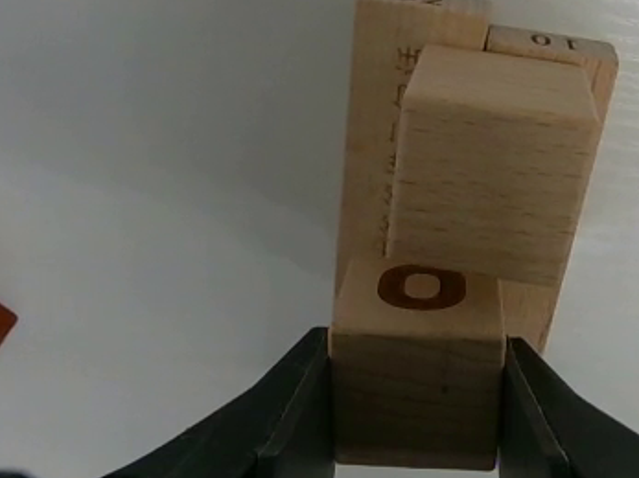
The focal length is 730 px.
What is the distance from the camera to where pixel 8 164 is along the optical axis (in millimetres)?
185

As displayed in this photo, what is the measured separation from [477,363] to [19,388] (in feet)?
0.516

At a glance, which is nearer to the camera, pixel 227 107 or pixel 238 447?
pixel 238 447

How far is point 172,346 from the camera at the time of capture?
0.203 meters

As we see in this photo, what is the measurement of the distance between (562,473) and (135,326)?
14.8 centimetres

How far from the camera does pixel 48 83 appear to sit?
172mm

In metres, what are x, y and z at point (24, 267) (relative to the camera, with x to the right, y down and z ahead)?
(-0.076, 0.008, 0.201)

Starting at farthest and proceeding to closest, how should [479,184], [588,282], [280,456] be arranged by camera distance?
[588,282] > [479,184] > [280,456]

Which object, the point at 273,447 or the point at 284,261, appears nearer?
the point at 273,447

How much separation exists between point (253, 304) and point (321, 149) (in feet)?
0.158

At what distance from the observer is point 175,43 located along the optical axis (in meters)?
0.159

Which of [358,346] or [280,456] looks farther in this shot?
[358,346]

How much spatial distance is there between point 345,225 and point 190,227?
4.4 centimetres

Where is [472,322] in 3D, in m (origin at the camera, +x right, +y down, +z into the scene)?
(0.026, 0.014, 0.121)

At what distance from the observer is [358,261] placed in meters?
0.140

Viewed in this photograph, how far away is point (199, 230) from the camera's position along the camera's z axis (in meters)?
0.182

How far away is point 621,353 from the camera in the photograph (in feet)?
0.555

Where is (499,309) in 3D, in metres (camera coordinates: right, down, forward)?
(0.031, 0.012, 0.123)

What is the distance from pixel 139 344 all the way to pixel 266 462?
0.131 meters

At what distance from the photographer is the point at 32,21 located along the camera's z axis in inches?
6.49

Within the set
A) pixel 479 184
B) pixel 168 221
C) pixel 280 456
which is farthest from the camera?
pixel 168 221

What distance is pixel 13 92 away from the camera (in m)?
0.175

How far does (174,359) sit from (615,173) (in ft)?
0.415
